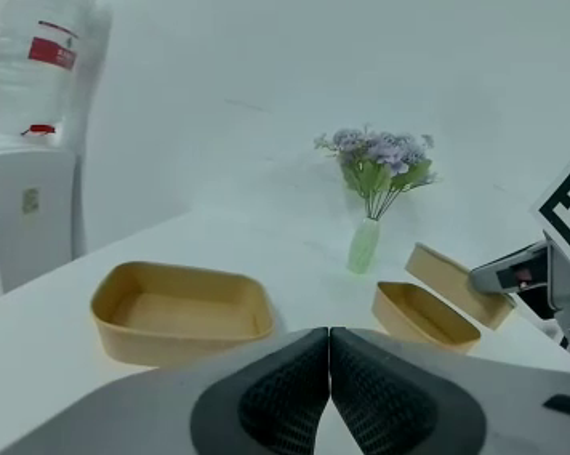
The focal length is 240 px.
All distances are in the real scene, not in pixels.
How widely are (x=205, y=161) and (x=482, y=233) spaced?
0.84m

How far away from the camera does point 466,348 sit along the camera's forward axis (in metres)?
0.26

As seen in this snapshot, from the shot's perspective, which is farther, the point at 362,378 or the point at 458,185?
the point at 458,185

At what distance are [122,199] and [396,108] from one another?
2.700ft

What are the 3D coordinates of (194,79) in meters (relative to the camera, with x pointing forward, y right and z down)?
(0.579, -0.253, -0.390)

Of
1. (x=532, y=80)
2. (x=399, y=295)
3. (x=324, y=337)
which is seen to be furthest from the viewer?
(x=532, y=80)

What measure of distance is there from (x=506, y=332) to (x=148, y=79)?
1.09 meters

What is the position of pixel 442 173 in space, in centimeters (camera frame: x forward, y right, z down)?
(57.2, 43.4, -14.8)

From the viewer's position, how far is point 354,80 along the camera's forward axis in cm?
54.1

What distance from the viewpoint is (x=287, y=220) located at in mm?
646

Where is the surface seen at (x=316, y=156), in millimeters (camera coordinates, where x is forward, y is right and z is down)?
(598, 77, -182)

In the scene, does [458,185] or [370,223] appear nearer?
[370,223]

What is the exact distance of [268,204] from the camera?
641 millimetres

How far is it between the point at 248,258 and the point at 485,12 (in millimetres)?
995

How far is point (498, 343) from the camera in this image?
0.32 metres

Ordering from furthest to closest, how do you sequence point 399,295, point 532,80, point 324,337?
1. point 532,80
2. point 399,295
3. point 324,337

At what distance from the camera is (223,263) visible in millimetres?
427

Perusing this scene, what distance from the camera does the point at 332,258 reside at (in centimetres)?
58.0

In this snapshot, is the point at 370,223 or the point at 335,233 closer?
the point at 370,223

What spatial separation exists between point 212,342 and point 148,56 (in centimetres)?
76.8

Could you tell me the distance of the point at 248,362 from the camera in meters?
0.08

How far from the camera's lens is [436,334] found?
327 millimetres

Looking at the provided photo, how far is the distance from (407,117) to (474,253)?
0.47 meters
